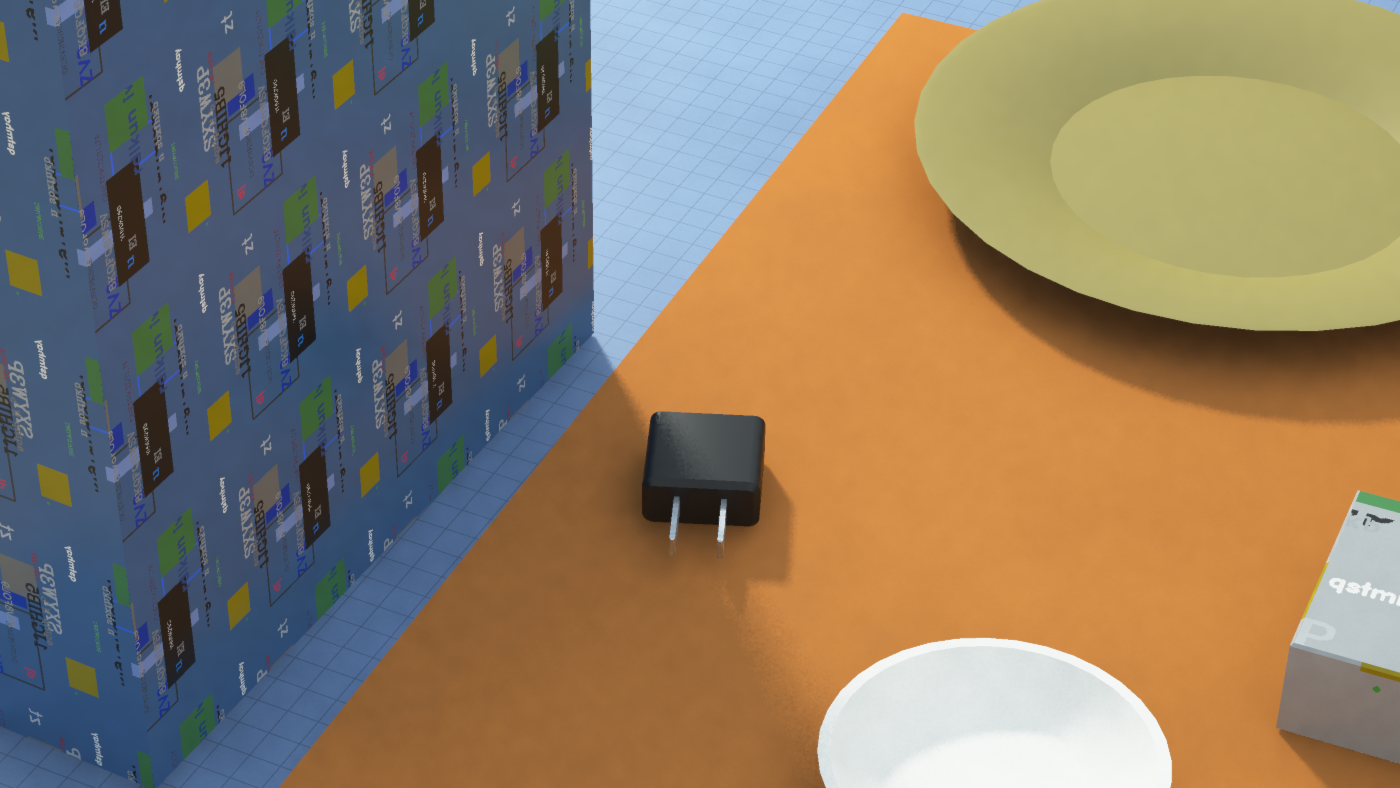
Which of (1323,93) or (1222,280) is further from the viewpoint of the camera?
(1323,93)

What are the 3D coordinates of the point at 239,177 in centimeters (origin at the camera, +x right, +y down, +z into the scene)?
(-10.5, -4.9, 72.3)

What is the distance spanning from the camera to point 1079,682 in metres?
0.788

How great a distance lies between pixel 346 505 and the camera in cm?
81.8

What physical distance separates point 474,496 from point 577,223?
3.35 inches

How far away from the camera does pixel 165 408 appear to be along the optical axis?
724 mm

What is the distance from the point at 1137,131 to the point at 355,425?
31.6 centimetres

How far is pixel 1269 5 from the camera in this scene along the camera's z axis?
41.46 inches

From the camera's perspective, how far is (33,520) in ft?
2.415

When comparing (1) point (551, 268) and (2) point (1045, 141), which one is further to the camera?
(2) point (1045, 141)

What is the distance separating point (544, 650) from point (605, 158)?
0.765 ft

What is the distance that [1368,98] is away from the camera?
102.1 centimetres

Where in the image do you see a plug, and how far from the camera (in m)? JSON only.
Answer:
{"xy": [703, 471], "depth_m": 0.849}

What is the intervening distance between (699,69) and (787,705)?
0.308m

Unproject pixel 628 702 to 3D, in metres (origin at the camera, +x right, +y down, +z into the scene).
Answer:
(-0.018, 0.078, 0.799)

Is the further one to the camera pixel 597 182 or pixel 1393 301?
pixel 597 182

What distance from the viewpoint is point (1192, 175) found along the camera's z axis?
98.8 centimetres

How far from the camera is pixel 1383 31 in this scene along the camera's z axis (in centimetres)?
104.0
